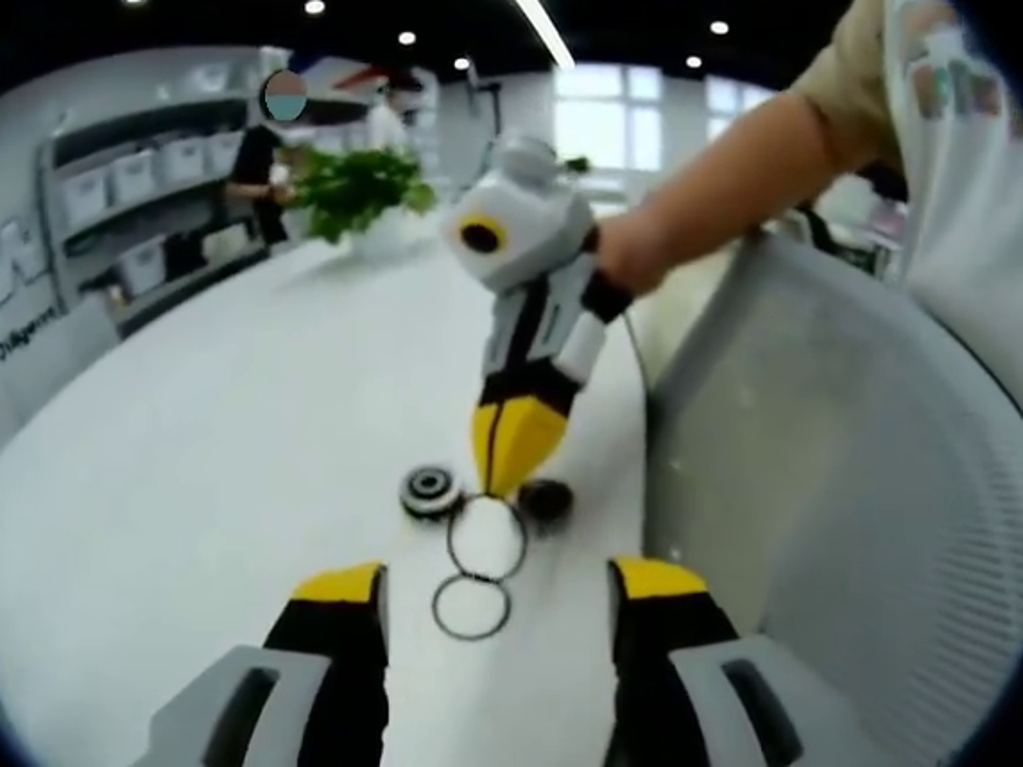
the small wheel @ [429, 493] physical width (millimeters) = 41
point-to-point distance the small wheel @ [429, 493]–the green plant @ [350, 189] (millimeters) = 738
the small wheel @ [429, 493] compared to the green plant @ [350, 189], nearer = small wheel
